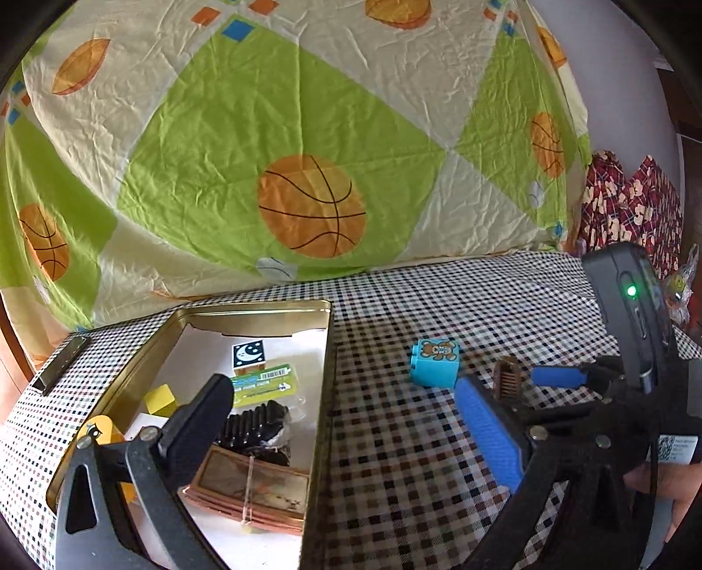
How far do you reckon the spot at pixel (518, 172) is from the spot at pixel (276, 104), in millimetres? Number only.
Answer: 461
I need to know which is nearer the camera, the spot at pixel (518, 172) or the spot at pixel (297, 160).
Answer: spot at pixel (297, 160)
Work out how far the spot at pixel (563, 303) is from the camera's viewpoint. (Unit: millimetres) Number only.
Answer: 312
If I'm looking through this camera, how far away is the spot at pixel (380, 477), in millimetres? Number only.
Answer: 151
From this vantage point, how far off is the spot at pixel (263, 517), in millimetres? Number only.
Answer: 99
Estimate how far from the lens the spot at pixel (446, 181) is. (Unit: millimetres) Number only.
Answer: 391
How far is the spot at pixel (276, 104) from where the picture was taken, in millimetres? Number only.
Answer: 284
